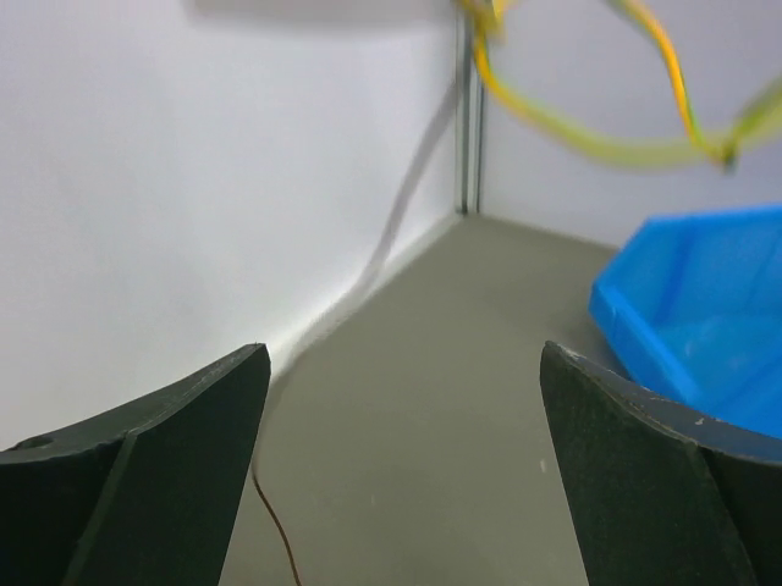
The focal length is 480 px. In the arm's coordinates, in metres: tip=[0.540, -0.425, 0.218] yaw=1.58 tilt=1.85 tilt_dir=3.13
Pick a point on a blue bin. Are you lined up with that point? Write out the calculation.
Blue bin: pixel (686, 304)
Going straight down, the gripper lands: below the picture
Offset right in the picture ≈ 0.240 m
Offset up in the picture ≈ 0.234 m
Picture right, in the arm's axes = (cos(yaw), sin(yaw)) = (cos(1.58), sin(1.58)) = (-0.009, 1.000)
Picture up, in the arm's axes = (-sin(yaw), cos(yaw)) = (-1.000, -0.009)
Move = offset right · picture right + offset up · picture up = 0.240 · (-0.009, 1.000) + 0.234 · (-1.000, -0.009) = (-0.236, 0.238) m
Target = tip + move = (0.540, -0.425) + (-0.236, 0.238) = (0.304, -0.187) m
Length of the move = √((-0.236)² + 0.238²) = 0.335 m
Lined up (within 0.02 m)? 0.335 ≥ 0.02, so no
